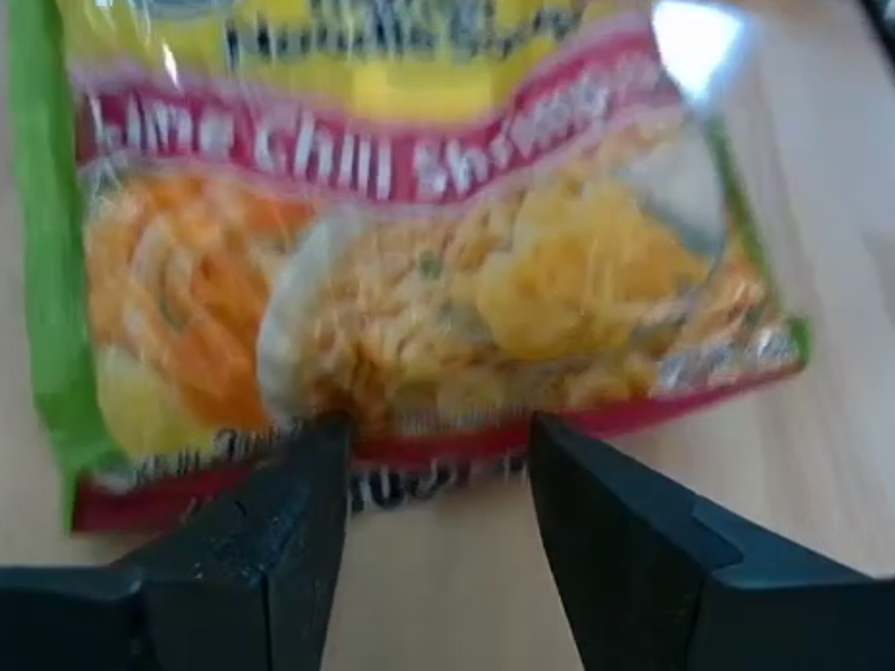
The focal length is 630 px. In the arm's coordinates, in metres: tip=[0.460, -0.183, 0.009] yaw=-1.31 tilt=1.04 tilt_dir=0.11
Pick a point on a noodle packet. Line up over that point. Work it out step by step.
Noodle packet: at (387, 215)
Where the gripper would land: (436, 438)
Error right in the image ≈ -0.015 m
Error up in the image ≈ 0.027 m
Image right, in the arm's axes = (cos(yaw), sin(yaw)) = (cos(-1.31), sin(-1.31)) = (0.258, -0.966)
Image up, in the arm's axes = (-sin(yaw), cos(yaw)) = (0.966, 0.258)
Move = error right · image right + error up · image up = -0.015 · (0.258, -0.966) + 0.027 · (0.966, 0.258) = (0.022, 0.021) m
Target = tip + move = (0.460, -0.183) + (0.022, 0.021) = (0.482, -0.162) m
Length of the move = √(0.022² + 0.021²) = 0.030 m
Lined up before the move (within 0.02 m)? 0.030 ≥ 0.02, so no
